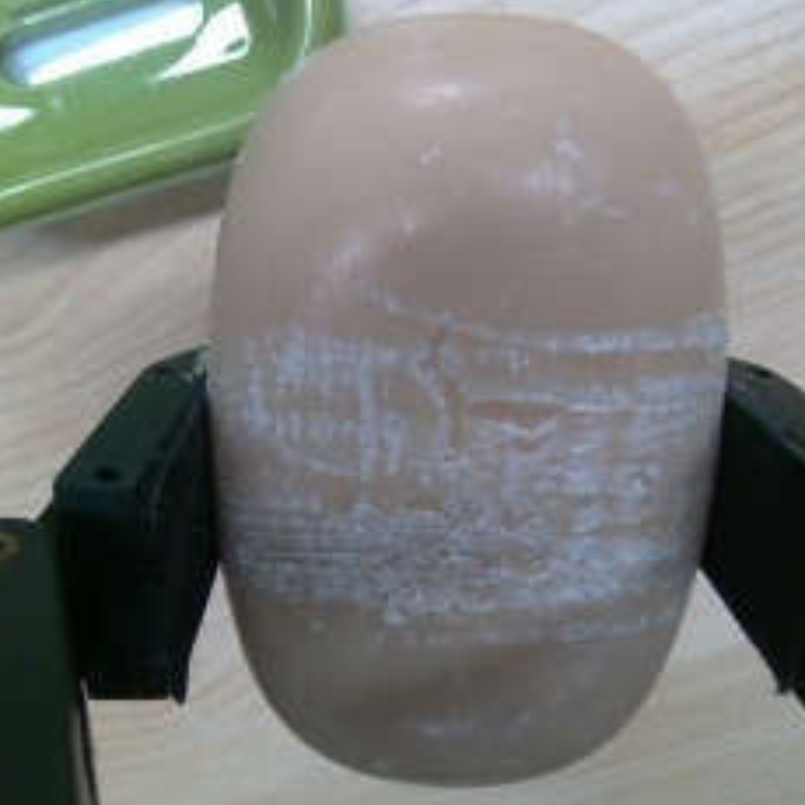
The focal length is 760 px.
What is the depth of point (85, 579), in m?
0.068
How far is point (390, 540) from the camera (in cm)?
6.9
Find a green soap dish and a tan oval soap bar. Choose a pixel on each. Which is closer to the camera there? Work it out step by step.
Green soap dish: pixel (12, 96), depth ≈ 15.1 cm
Tan oval soap bar: pixel (470, 316), depth ≈ 6.3 cm
Compare the depths: 6.3 < 15.1
Answer: tan oval soap bar
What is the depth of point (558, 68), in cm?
6.5
